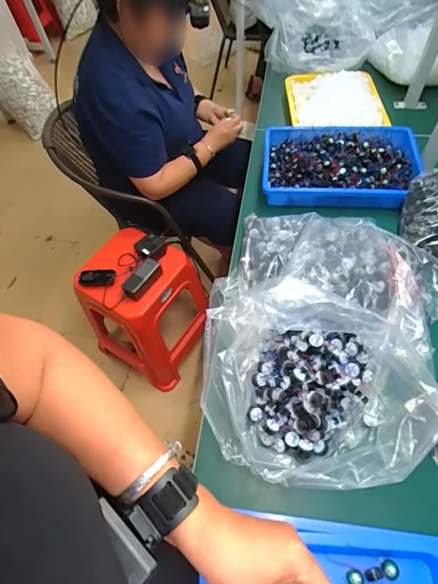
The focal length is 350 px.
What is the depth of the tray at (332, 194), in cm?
87.6
